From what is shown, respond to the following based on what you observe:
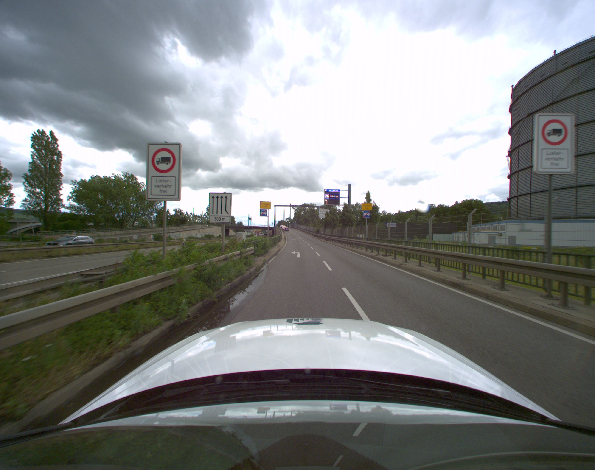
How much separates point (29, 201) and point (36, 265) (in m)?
48.0

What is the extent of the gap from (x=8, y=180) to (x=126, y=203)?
17.3 metres

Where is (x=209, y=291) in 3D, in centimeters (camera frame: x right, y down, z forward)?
(-211, 129, 508)

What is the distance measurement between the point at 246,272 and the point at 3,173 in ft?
199

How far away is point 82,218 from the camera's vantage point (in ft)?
178

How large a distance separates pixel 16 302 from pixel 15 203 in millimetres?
62440

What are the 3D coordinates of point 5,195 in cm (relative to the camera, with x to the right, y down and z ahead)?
(-4472, -572, 3358)

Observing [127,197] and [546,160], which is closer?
[546,160]

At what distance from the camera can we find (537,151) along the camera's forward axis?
4.91 meters

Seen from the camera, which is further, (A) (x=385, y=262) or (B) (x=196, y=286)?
(A) (x=385, y=262)

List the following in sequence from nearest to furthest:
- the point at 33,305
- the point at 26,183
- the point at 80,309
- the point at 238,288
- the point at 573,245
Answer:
the point at 80,309 → the point at 33,305 → the point at 238,288 → the point at 26,183 → the point at 573,245

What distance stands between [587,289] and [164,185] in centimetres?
913

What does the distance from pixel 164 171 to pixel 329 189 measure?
1180 inches

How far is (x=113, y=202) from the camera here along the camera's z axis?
51967 mm

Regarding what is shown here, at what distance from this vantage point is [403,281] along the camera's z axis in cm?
720

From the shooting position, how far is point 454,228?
8789mm

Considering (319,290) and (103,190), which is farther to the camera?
(103,190)

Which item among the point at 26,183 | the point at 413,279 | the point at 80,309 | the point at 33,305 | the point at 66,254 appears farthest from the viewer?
the point at 26,183

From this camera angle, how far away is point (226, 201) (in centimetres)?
1180

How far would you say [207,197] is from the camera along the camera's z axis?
1177cm

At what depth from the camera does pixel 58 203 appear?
4338 centimetres

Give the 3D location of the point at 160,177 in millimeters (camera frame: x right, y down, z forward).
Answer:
(-3215, -1249, 5056)

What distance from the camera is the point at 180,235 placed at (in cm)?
6908
